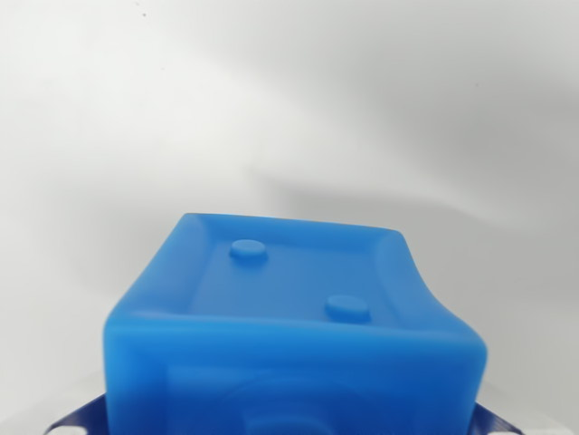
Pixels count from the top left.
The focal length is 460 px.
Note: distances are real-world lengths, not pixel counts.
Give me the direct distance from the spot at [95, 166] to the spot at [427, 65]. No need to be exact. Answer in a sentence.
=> It comes to 5 in.
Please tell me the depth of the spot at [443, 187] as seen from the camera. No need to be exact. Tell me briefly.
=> 6 in from the camera.
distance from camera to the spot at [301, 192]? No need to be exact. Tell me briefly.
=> 6 in, roughly.
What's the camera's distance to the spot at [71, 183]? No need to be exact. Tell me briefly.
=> Roughly 6 in.
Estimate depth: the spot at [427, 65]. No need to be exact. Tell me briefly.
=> About 6 in from the camera.
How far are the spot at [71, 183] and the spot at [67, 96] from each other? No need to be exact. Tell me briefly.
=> Straight line: 1 in.
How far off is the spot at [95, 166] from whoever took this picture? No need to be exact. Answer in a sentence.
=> I'd estimate 6 in.
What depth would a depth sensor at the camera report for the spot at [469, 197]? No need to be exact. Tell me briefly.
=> About 6 in from the camera.
